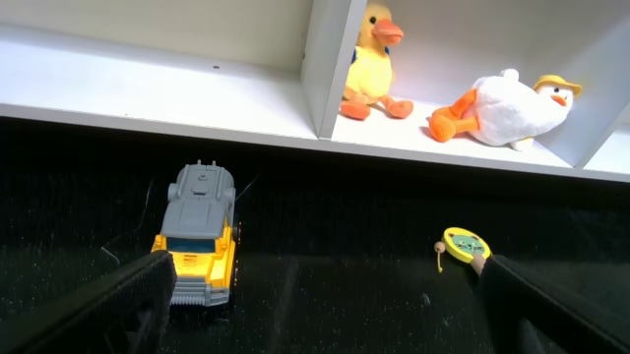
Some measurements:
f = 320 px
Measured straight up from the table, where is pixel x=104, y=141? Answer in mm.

0 millimeters.

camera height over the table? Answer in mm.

230 millimeters.

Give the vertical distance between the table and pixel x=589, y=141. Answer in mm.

125 millimeters.

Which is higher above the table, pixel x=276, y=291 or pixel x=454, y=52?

Pixel x=454, y=52.

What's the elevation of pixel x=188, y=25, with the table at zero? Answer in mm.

128 millimeters.

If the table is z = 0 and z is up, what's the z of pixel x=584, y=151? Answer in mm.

113 millimeters.

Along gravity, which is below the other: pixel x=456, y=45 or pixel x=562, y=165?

Pixel x=562, y=165.

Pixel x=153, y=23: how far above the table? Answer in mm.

123 millimeters.

